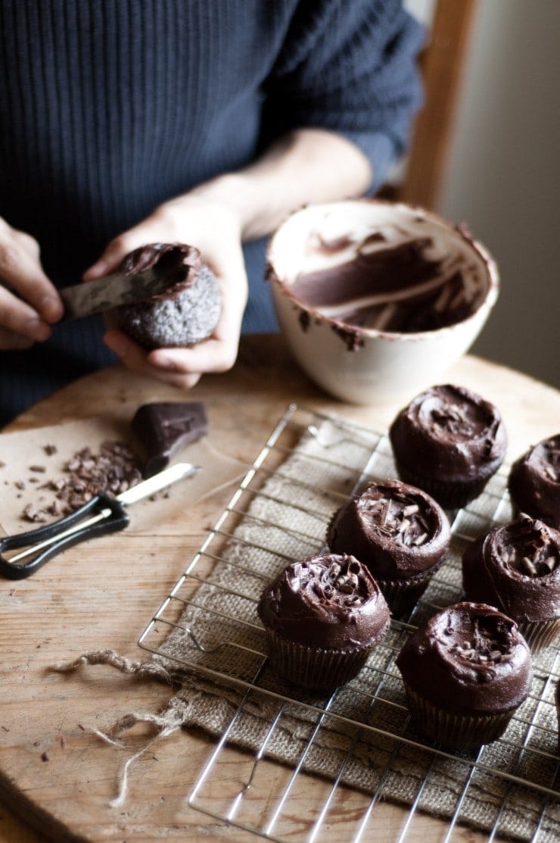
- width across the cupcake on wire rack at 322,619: 69 millimeters
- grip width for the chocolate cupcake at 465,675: 72 millimeters
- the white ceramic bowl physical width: 155 millimeters
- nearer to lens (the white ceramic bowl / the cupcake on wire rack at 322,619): The cupcake on wire rack
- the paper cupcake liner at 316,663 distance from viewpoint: 737 millimeters
